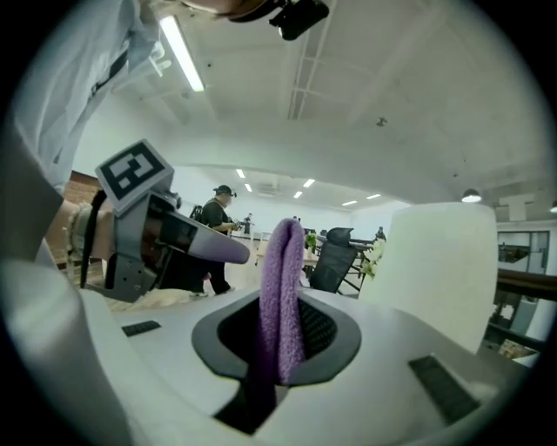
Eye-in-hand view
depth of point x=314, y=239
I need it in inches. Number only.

64.7

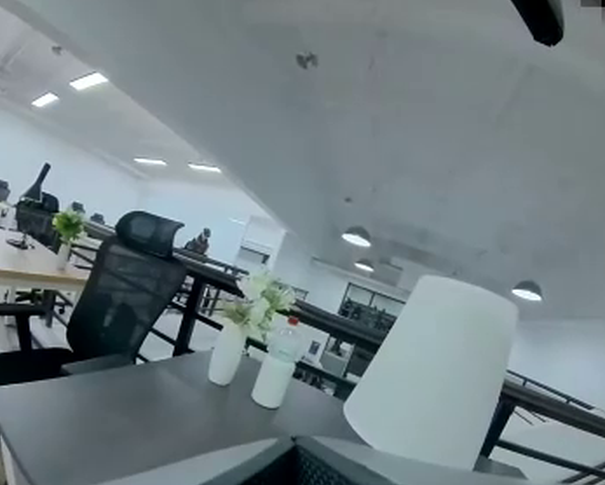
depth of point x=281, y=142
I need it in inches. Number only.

162.7

